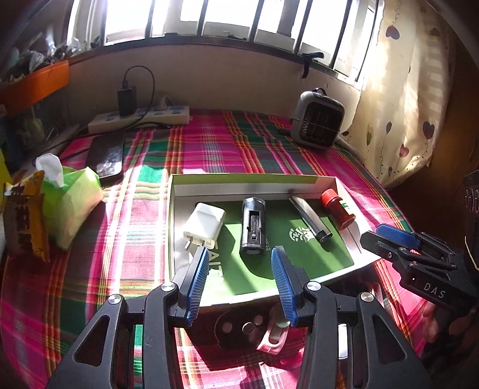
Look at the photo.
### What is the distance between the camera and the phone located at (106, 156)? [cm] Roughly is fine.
25

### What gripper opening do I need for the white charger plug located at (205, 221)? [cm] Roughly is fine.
3

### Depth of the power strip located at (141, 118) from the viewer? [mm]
332

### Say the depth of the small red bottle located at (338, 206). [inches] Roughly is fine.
9

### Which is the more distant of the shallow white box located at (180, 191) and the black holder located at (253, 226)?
shallow white box

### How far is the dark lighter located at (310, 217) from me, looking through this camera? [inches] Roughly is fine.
9

